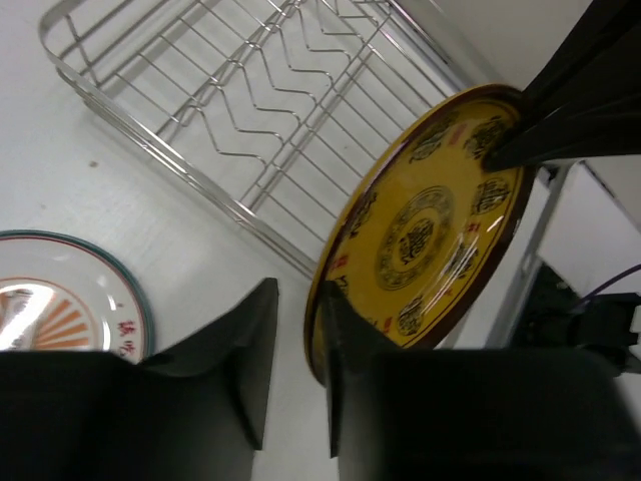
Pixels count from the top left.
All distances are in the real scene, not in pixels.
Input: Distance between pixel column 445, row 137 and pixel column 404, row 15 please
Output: 0.473 m.
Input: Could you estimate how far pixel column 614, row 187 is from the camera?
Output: 0.646 m.
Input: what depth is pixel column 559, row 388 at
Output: 0.032 m.
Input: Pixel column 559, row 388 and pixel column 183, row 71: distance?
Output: 0.444 m.
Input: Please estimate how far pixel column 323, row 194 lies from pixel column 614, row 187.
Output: 0.530 m.
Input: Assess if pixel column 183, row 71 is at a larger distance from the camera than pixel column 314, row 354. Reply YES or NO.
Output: YES.
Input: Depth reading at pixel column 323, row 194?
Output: 0.447 m.
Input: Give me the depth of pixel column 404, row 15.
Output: 0.538 m.
